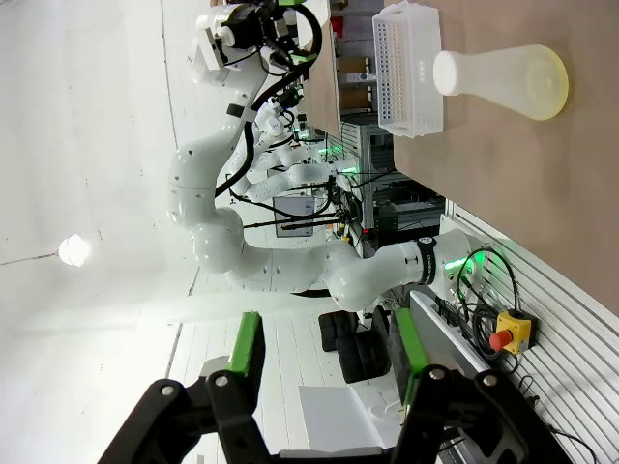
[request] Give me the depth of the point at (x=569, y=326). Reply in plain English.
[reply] The point at (x=569, y=326) appears at a camera distance of 53 centimetres.
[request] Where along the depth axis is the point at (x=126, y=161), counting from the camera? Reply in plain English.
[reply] The picture puts the point at (x=126, y=161) at a depth of 367 centimetres.
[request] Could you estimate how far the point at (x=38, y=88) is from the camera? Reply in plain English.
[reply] The estimated depth of the point at (x=38, y=88) from the camera is 305 centimetres.
